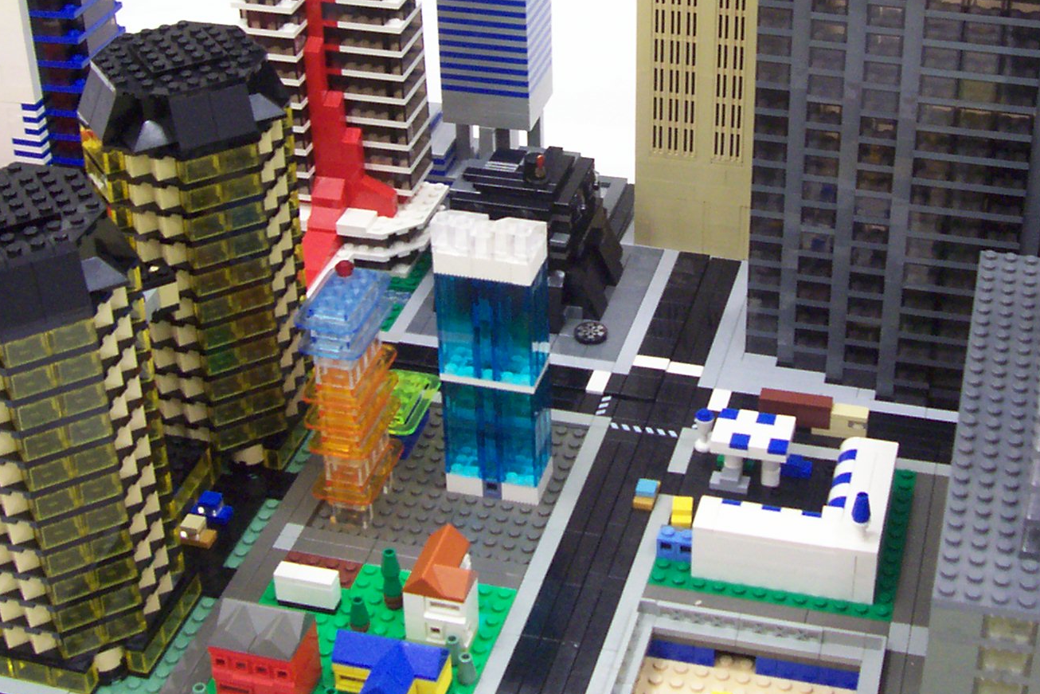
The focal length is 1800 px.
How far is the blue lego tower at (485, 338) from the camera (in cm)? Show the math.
Edges: (489, 217), (496, 497)
True size ≈ 11.6 cm
Size in pixels = √((496 - 489)² + (497 - 217)²) = 280 px
Distance from the camera = focal length · true size / size in pixels = 1800 · 11.6 / 280 = 74.6 cm
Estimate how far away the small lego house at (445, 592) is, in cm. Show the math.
Edges: (444, 525), (443, 645)
True size ≈ 4.5 cm
Size in pixels = √((444 - 443)² + (645 - 525)²) = 120 px
Distance from the camera = focal length · true size / size in pixels = 1800 · 4.5 / 120 = 67.5 cm
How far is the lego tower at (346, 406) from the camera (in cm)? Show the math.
Edges: (344, 262), (359, 515)
True size ≈ 10.4 cm
Size in pixels = √((359 - 344)² + (515 - 262)²) = 253 px
Distance from the camera = focal length · true size / size in pixels = 1800 · 10.4 / 253 = 74.0 cm
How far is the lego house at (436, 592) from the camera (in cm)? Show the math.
Edges: (441, 527), (441, 645)
True size ≈ 4.5 cm
Size in pixels = 645 - 527 = 118 px
Distance from the camera = focal length · true size / size in pixels = 1800 · 4.5 / 118 = 68.6 cm
